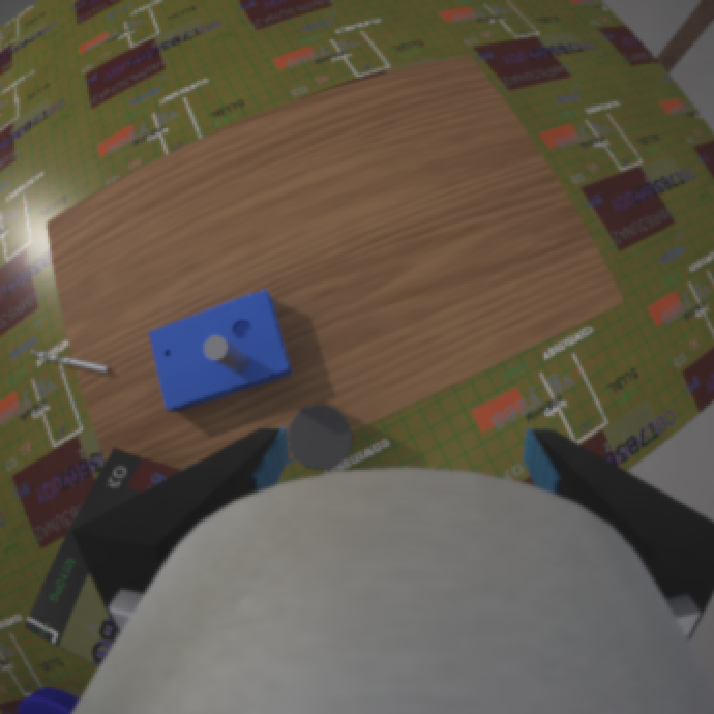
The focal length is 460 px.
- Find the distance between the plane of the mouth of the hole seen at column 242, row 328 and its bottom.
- Roughly 0.005 meters
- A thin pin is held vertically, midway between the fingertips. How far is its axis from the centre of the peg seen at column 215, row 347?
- Roughly 0.092 meters
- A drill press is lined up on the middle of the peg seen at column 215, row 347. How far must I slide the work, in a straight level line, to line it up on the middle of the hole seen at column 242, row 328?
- Roughly 0.020 meters
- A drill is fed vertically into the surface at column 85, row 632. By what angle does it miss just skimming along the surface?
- Roughly 51°
